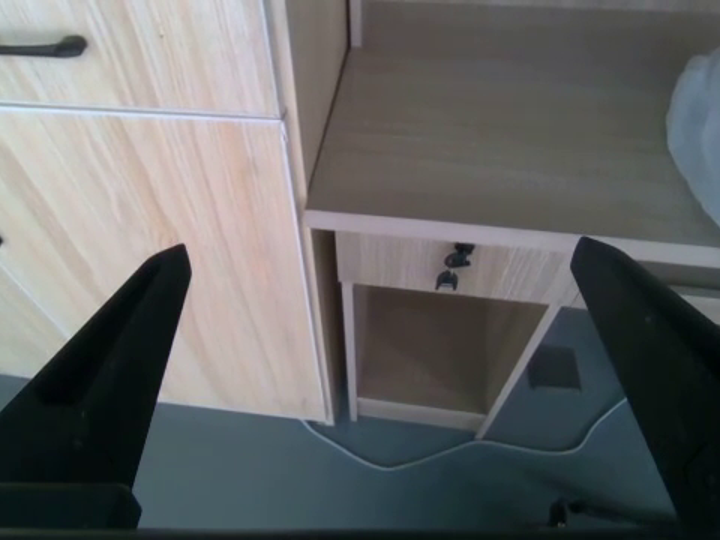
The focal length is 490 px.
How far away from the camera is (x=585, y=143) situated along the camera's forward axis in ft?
1.91

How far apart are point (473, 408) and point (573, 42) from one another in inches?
27.65

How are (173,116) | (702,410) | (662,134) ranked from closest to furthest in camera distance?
(702,410) < (173,116) < (662,134)

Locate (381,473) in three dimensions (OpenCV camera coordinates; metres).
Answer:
(0.049, 0.466, 1.112)

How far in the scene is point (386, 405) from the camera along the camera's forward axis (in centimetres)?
108.7

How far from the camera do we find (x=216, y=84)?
386mm

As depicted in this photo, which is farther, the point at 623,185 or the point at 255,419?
the point at 255,419

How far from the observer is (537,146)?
22.73 inches

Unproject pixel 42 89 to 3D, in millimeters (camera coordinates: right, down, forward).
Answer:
(-280, -160, 415)

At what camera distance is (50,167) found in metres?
0.50

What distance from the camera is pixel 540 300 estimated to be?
1.993ft

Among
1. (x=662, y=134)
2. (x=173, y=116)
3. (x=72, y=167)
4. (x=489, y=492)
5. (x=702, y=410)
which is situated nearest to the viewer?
(x=702, y=410)

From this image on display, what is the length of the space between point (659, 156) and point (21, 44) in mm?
642

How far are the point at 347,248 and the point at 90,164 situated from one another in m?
0.28

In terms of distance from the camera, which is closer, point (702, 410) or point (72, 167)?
point (702, 410)

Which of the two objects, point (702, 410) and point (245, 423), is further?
point (245, 423)

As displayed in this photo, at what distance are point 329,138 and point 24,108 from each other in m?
0.31

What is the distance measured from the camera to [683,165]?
1.797ft

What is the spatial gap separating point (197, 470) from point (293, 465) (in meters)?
0.23

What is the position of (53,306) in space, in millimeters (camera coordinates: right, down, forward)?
(-529, 64, 807)

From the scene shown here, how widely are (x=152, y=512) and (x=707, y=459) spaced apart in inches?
47.72

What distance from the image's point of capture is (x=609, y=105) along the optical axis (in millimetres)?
632

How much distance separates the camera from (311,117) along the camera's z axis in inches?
19.16
